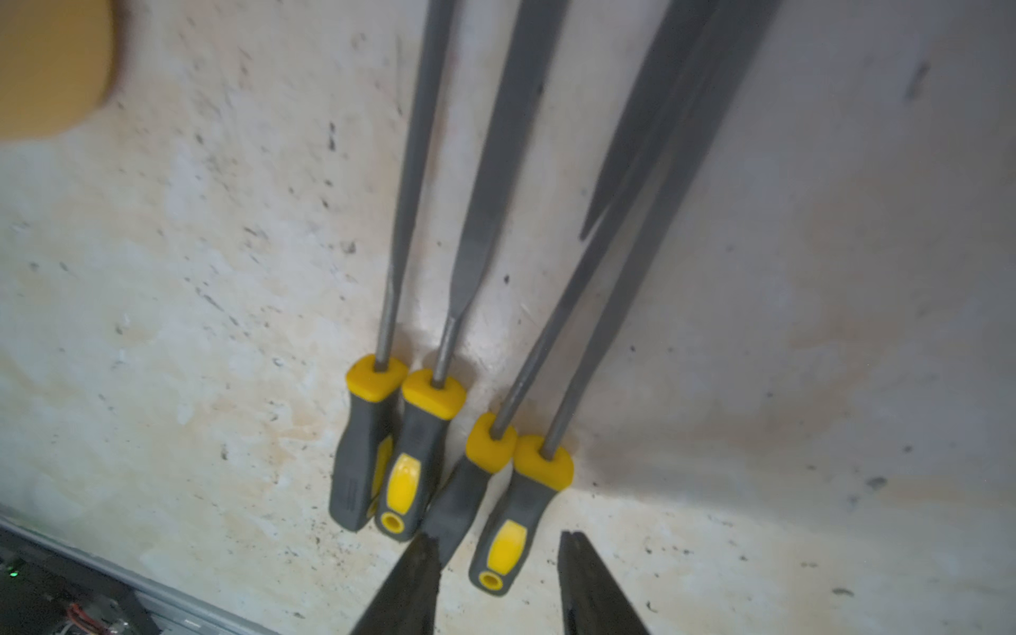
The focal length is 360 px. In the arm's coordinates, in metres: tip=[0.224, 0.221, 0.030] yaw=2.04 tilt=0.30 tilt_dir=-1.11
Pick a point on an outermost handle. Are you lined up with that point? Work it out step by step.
Outermost handle: pixel (503, 544)
Spot straight below the gripper: (510, 515)
Error right in the picture ≈ -0.001 m
Error up in the picture ≈ -0.011 m
Picture right, in the arm's axes = (cos(yaw), sin(yaw)) = (cos(2.04), sin(2.04)) = (-0.452, 0.892)
Picture up, in the arm's axes = (-sin(yaw), cos(yaw)) = (-0.892, -0.452)
Move = error right × picture right + error up × picture up = -0.001 × (-0.452, 0.892) + (-0.011) × (-0.892, -0.452) = (0.010, 0.004) m
Goal = tip + move = (0.224, 0.221) + (0.010, 0.004) = (0.234, 0.225) m
Length of the move = √(0.010² + 0.004²) = 0.011 m
Lined up (within 0.02 m)? 0.011 < 0.02, so yes
